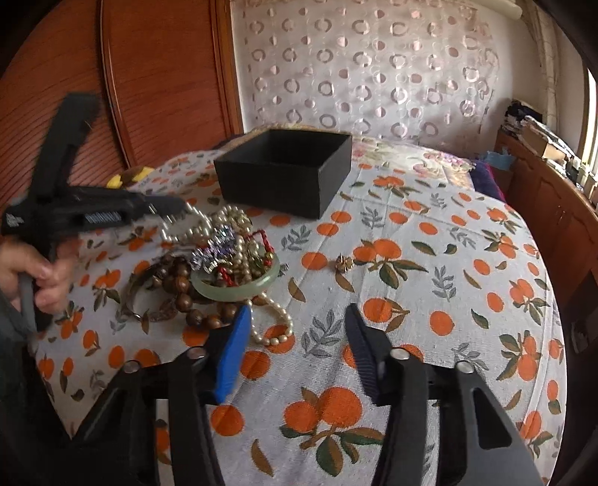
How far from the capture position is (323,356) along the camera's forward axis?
0.441 feet

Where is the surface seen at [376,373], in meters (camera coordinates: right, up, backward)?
(0.028, -0.043, -0.071)

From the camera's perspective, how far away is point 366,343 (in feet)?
0.275

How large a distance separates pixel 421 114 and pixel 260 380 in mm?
2147

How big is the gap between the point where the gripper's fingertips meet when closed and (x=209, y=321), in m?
0.064

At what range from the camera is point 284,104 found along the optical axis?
1.874 metres

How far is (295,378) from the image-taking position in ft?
0.411

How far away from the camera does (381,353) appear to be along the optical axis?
0.253ft

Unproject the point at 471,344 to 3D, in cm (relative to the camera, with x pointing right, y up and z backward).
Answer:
(12.8, -6.8, -12.3)

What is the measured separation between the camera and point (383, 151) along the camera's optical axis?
104.4 cm

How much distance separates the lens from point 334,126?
1.888m

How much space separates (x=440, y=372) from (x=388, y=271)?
4.64 inches

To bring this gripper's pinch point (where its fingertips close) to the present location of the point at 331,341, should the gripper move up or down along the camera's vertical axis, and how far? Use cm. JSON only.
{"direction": "down", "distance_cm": 2.2}

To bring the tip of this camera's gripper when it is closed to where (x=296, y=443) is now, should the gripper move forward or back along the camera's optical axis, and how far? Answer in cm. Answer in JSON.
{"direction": "back", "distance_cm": 3.4}

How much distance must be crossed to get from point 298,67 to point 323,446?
2.292 meters

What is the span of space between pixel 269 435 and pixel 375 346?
0.275ft

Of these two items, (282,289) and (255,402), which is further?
(282,289)

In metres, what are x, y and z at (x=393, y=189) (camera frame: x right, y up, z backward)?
(0.123, 0.081, -0.271)

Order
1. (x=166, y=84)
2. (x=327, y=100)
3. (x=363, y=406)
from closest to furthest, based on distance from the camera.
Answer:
(x=363, y=406) < (x=166, y=84) < (x=327, y=100)

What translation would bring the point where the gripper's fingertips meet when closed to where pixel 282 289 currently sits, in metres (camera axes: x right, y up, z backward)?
(-0.013, 0.008, -0.045)

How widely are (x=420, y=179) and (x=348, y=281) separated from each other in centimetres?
22.1

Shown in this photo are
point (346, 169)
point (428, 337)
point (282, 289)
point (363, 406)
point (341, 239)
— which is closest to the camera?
point (363, 406)

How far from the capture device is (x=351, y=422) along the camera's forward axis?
0.103 metres

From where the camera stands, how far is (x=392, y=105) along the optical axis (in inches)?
61.03

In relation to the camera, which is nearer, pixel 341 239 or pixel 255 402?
pixel 255 402

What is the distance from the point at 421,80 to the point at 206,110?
1.656 metres

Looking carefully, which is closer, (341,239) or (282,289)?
(282,289)
